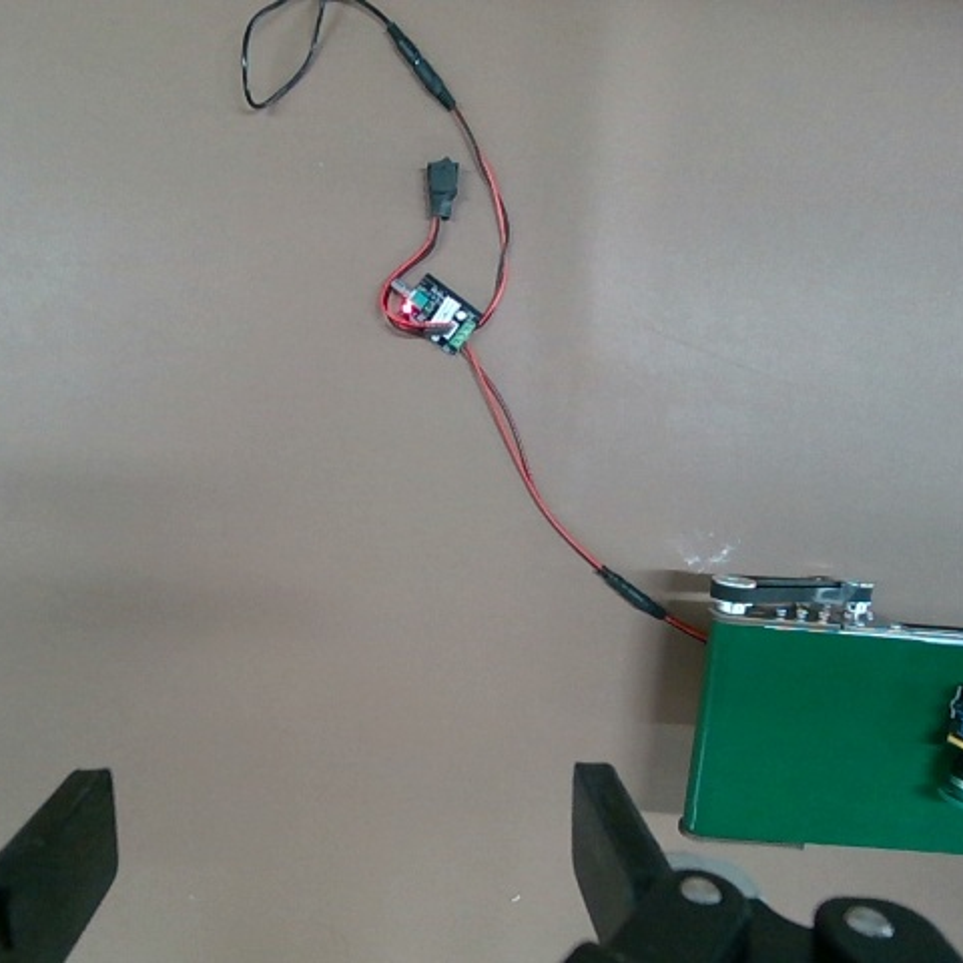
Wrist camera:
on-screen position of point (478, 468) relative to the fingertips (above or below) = above
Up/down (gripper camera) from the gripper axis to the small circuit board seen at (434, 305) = up
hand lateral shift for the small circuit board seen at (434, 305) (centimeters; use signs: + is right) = 3.5
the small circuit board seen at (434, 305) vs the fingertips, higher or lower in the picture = higher
